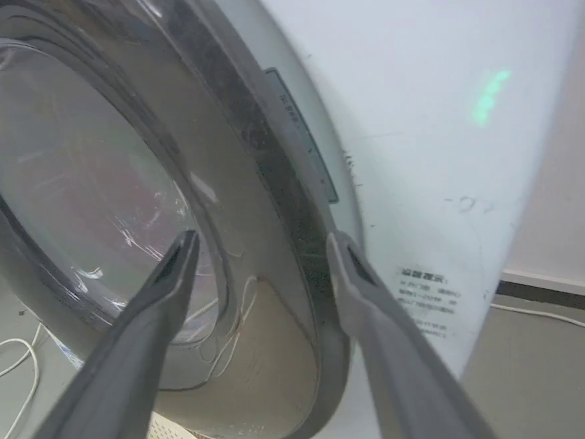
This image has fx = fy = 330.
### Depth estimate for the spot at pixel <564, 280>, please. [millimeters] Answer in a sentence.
Seen from the camera, the spot at pixel <564, 280> lies at a depth of 716 mm.

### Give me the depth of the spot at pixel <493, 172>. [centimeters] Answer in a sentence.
The spot at pixel <493, 172> appears at a camera distance of 13.7 cm.

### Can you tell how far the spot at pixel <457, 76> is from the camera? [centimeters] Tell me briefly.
The depth of the spot at pixel <457, 76> is 12.4 cm.

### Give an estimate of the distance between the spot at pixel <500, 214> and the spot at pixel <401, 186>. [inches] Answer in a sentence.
Taking depth into account, the spot at pixel <500, 214> and the spot at pixel <401, 186> are 1.6 in apart.

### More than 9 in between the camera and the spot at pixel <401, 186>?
nope

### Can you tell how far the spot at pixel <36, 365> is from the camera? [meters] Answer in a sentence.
In this image, the depth of the spot at pixel <36, 365> is roughly 0.685 m.

